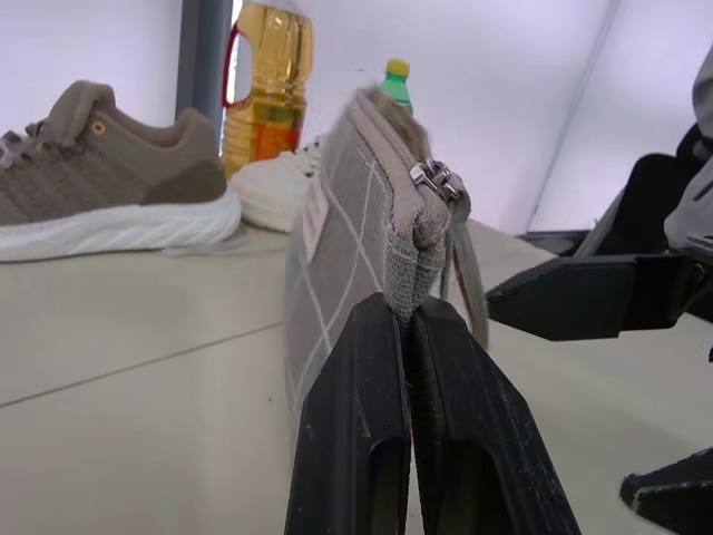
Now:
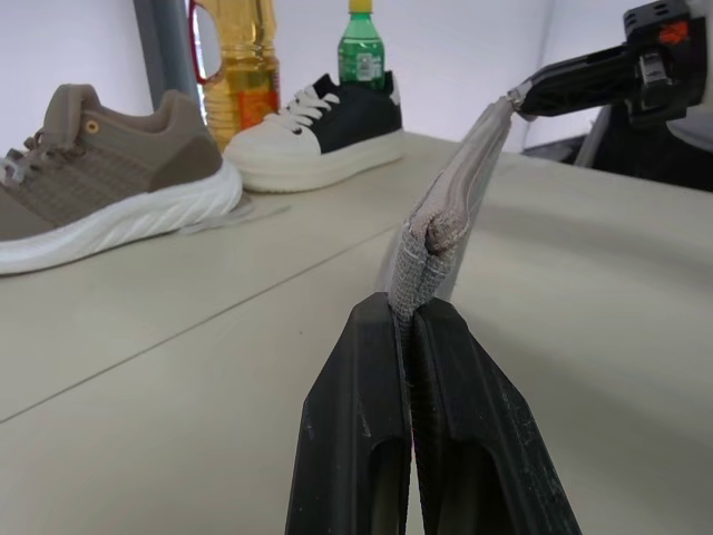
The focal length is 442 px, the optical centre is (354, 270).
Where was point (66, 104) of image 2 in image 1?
[77, 99]
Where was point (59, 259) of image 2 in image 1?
[26, 255]
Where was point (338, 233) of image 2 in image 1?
hidden
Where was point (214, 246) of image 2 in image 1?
[195, 275]
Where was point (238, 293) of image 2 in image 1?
[207, 333]
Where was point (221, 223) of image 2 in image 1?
[209, 251]
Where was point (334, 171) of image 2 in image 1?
hidden
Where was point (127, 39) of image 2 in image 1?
[166, 50]
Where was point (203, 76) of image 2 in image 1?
[229, 100]
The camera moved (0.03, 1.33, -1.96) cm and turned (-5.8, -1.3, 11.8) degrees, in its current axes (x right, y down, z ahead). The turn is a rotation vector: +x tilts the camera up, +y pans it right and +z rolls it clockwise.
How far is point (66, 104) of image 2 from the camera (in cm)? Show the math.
Match in image 1: (77, 99)
Lens distortion: small
Corrected for the turn = (77, 99) rotated by (5.8, 1.3, -11.8) degrees = (46, 111)
Shift in x = 46 - 66 = -20 px
Pixels from centre = 46 - 354 = -308 px
Depth = (focal length * move right - pixels from centre * move ahead) / shift = (442 * 0.03 - (-308) * (-1.96)) / (-20) = (13.26 - 603.68) / (-20) = -590.42 / (-20) = 29.5 cm
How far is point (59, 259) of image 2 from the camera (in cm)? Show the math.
Match in image 1: (26, 255)
Lens distortion: small
Corrected for the turn = (26, 255) rotated by (5.8, 1.3, -11.8) degrees = (40, 276)
Shift in x = 40 - 59 = -19 px
Pixels from centre = 40 - 354 = -314 px
Depth = (focal length * move right - pixels from centre * move ahead) / shift = (442 * 0.03 - (-314) * (-1.96)) / (-19) = (13.26 - 615.44) / (-19) = -602.18 / (-19) = 31.7 cm
